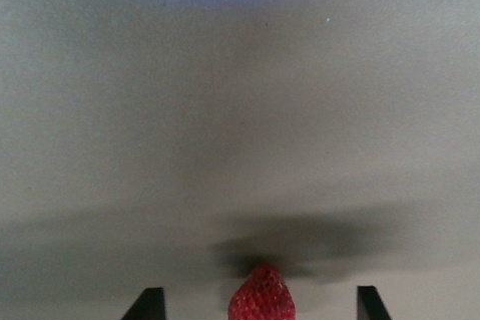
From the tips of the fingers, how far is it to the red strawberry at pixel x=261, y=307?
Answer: 0.6 centimeters
